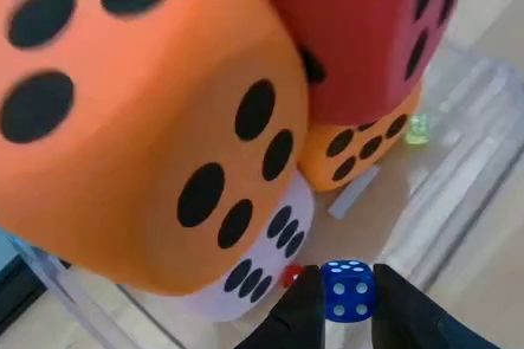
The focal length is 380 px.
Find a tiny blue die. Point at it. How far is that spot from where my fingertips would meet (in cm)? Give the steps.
Where the fingertips would meet: at (335, 283), depth ~ 11.0 cm
Tiny blue die: at (347, 291), depth ~ 9.7 cm
Forward = object depth - fingertip depth = 9.7 - 11.0 = -1.3 cm
Right of the fingertips ~ 0.2 cm
Down from the fingertips ~ 0.0 cm
Distance = sqrt(forward**2 + right**2 + down**2) = sqrt((-1.3)**2 + 0.2**2 + 0.0**2) = 1.3 cm
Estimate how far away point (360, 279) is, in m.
0.097
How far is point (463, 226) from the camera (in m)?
0.221
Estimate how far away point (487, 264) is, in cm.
21.3
